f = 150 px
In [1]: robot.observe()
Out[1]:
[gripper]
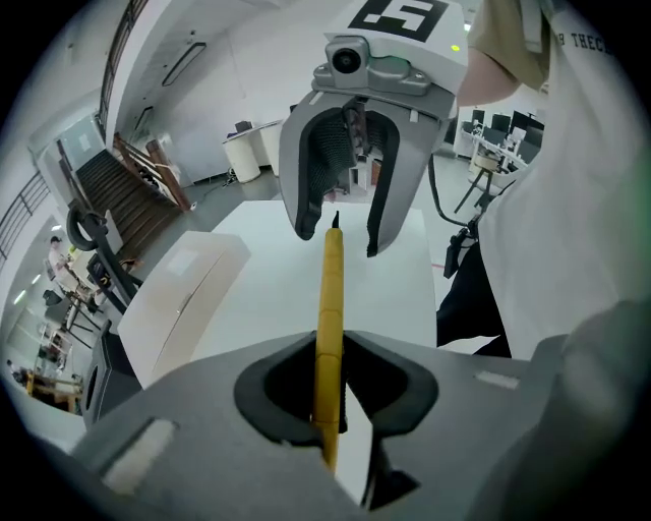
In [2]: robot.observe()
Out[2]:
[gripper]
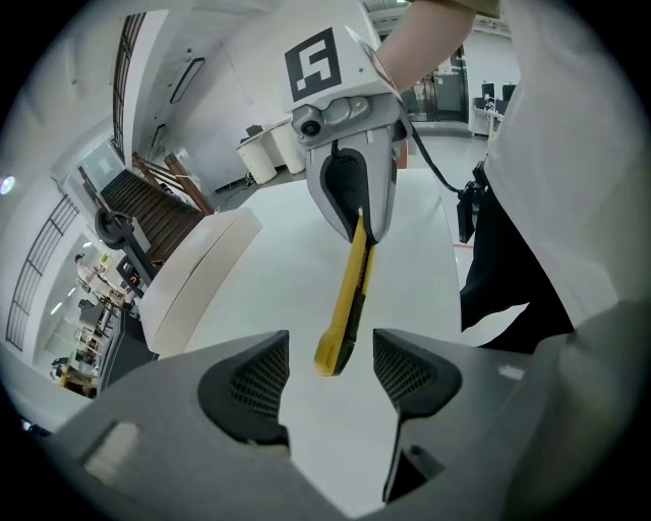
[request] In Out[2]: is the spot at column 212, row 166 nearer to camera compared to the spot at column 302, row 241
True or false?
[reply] false
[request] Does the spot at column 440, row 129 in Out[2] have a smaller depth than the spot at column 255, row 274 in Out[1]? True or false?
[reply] false
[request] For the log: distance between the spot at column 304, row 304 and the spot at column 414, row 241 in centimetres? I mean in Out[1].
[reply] 23.9 cm
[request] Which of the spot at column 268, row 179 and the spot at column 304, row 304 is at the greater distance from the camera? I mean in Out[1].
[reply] the spot at column 268, row 179
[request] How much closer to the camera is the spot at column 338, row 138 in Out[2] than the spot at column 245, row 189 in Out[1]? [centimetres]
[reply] 189.8 cm
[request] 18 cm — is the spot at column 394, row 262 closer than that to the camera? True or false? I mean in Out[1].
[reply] false
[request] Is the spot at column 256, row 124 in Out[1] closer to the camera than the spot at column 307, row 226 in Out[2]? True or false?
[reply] false
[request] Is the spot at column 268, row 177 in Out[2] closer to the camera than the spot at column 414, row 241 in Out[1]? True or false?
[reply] false
